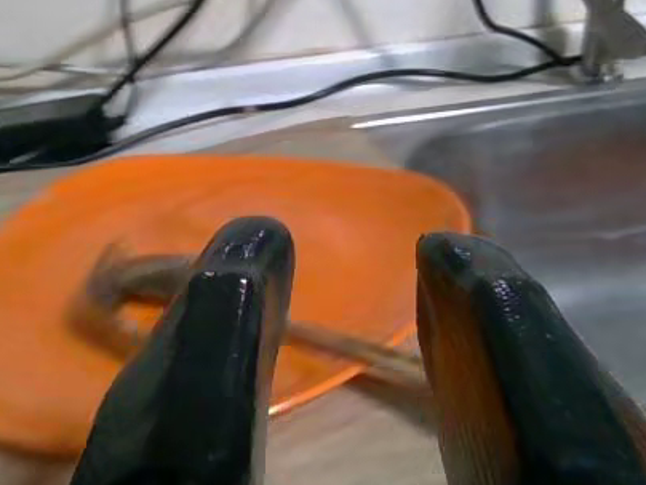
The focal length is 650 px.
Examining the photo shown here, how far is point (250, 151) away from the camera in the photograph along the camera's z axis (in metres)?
0.416

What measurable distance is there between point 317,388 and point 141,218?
0.160 metres

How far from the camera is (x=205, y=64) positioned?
51.2 cm

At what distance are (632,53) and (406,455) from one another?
0.418 metres

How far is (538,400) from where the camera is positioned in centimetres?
6.4

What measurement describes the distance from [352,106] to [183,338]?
0.461m

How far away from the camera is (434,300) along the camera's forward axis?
95mm

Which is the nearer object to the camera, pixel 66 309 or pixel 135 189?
pixel 66 309

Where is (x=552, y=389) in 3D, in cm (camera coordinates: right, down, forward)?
(2.2, 1.4, 6.5)

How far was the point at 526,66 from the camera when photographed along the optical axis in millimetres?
561

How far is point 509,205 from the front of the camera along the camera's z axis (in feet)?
1.685

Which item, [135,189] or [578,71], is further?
[578,71]

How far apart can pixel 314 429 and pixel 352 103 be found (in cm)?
35.2

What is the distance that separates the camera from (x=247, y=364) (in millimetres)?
66

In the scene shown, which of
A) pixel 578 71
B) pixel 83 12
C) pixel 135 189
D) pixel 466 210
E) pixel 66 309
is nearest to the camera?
pixel 66 309

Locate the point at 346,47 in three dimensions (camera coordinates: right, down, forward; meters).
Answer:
(0.020, -0.165, 0.537)

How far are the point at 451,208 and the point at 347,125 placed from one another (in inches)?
6.10

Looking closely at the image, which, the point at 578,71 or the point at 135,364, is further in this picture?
the point at 578,71

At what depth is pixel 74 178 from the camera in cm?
37.0

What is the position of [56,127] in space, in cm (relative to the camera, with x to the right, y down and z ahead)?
(-18.4, -8.0, 43.6)

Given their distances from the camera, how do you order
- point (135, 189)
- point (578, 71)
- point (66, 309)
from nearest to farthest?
1. point (66, 309)
2. point (135, 189)
3. point (578, 71)

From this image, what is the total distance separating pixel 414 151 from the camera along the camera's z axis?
440mm

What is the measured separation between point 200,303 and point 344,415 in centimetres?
14.8
